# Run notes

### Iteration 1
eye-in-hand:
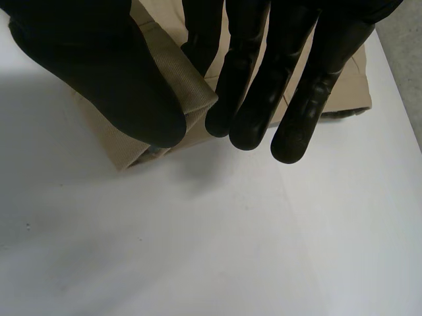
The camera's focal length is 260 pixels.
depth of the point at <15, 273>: 11.0 cm

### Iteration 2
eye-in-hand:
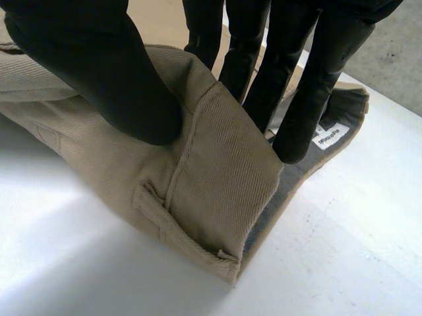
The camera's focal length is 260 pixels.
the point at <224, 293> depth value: 12.7 cm
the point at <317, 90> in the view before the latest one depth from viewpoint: 11.6 cm
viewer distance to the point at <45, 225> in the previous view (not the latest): 11.9 cm
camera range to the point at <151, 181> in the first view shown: 15.5 cm
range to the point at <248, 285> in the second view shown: 13.4 cm
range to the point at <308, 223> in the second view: 18.2 cm
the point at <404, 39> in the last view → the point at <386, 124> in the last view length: 26.7 cm
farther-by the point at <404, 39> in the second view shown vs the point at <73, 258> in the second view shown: 42.5 cm
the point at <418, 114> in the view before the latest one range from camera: 57.9 cm
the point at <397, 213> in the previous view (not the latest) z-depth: 38.4 cm
